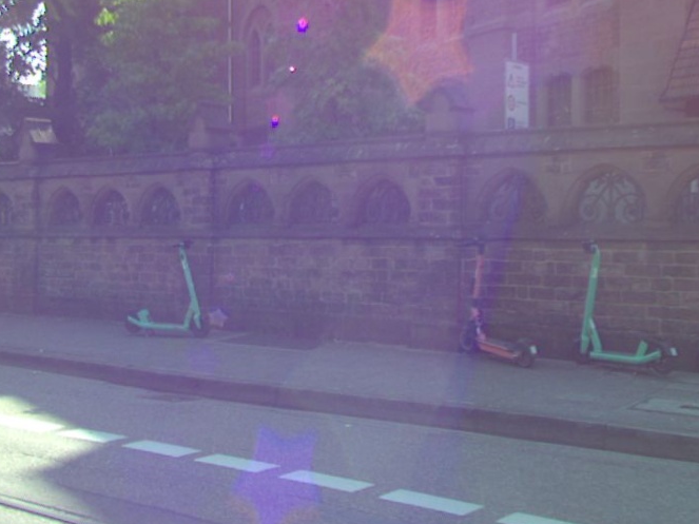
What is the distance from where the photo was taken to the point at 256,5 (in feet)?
118

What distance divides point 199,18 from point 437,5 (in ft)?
49.4

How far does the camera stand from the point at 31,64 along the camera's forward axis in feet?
99.6

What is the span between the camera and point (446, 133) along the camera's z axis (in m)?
11.4

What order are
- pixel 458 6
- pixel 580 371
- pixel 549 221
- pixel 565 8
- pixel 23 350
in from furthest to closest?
pixel 458 6 → pixel 565 8 → pixel 23 350 → pixel 549 221 → pixel 580 371

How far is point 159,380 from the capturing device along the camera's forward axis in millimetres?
10289

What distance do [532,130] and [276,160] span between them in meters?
3.10

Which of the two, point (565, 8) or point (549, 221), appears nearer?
point (549, 221)

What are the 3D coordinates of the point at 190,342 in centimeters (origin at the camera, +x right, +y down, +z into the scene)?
(-192, 92, 1249)

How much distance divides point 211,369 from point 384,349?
2.07 metres

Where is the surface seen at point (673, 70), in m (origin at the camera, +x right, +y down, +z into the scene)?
(6.00, -3.54, 20.47)

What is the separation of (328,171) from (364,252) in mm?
1033

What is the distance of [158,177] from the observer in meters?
13.8

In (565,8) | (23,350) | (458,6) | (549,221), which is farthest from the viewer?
(458,6)

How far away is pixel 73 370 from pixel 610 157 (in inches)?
230

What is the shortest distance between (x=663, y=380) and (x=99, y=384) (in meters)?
5.37

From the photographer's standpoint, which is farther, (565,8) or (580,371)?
(565,8)

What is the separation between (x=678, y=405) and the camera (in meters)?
8.49

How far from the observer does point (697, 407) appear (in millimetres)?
8564

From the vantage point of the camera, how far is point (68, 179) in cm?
1476

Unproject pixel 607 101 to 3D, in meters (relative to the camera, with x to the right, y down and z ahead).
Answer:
(5.43, -3.34, 23.11)

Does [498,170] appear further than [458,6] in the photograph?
No

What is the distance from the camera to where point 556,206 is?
1081 cm
